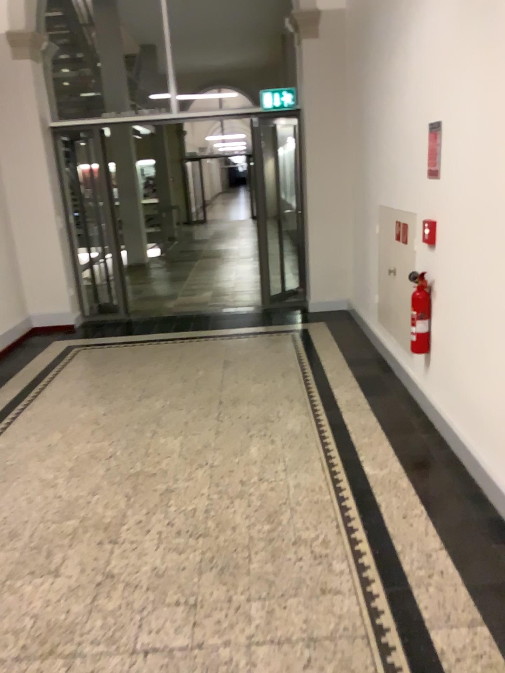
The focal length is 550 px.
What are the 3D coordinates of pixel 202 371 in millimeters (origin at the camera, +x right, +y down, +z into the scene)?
(-403, 344, 4574)

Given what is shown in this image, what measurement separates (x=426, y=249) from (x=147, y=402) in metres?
2.17

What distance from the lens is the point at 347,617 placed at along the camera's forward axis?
1974mm

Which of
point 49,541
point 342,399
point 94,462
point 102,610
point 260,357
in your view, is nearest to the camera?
point 102,610

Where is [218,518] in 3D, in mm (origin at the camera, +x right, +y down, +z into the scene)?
(-155, 885, 2596)

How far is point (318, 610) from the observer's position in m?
2.02

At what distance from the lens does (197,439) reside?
3385mm

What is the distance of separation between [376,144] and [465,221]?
183 centimetres

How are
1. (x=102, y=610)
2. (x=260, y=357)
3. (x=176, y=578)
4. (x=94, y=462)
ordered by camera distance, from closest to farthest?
(x=102, y=610) → (x=176, y=578) → (x=94, y=462) → (x=260, y=357)

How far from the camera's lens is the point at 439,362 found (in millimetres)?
3086

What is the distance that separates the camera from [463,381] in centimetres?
284

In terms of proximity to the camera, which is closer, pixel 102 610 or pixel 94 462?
pixel 102 610

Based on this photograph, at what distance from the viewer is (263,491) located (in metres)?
2.78

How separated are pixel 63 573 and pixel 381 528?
136 centimetres

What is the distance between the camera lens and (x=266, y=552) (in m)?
2.34

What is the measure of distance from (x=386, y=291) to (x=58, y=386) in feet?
8.86

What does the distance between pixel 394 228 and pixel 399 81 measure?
95 centimetres

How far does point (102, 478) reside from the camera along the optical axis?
9.85 ft

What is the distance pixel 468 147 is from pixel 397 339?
1.65 meters

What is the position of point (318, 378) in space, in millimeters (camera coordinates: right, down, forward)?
(513, 379, 4246)

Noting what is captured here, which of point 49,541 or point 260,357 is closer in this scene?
point 49,541

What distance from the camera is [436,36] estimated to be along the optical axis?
2.85 meters
